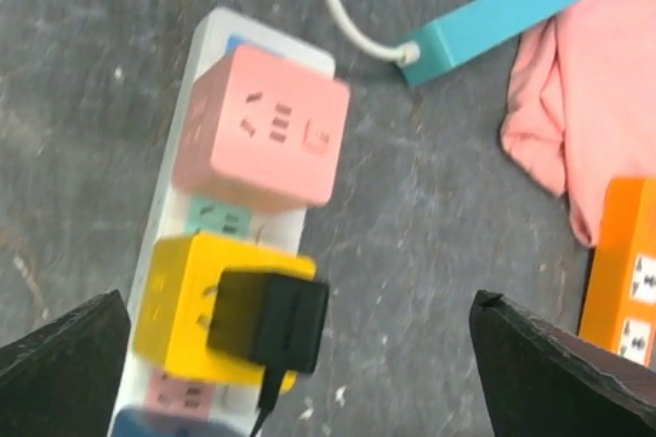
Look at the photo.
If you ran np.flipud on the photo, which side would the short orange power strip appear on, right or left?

right

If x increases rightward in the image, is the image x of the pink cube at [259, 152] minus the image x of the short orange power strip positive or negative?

negative

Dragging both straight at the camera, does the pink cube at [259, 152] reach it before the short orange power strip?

yes

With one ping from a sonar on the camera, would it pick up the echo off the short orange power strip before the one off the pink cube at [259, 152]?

no

